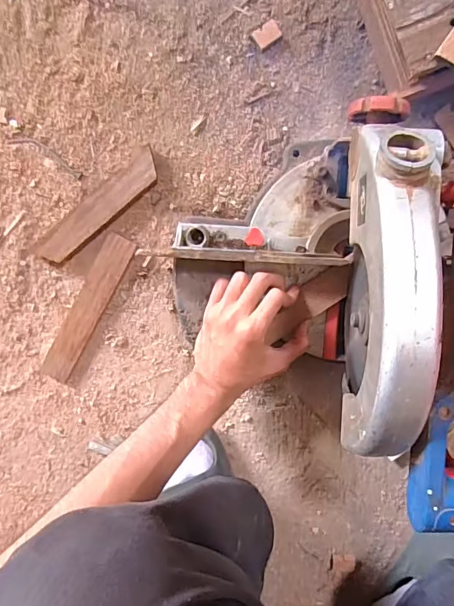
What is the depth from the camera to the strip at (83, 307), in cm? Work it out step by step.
Opposite edges: (123, 237), (52, 379)
Physical span across the view ≈ 18.9 cm
Apparent span = sqrt((123 - 52)^2 + (379 - 237)^2) = 159 px
Focal length ≈ 440 px
Depth = focal length * physical span / apparent span = 440 * 18.9 / 159 = 52.3 cm
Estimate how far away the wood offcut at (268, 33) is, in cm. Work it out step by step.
Opposite edges: (255, 43), (279, 26)
Physical span across the view ≈ 3.2 cm
Apparent span = sqrt((279 - 255)^2 + (43 - 26)^2) = 29 px
Depth = focal length * physical span / apparent span = 440 * 3.2 / 29 = 48.6 cm
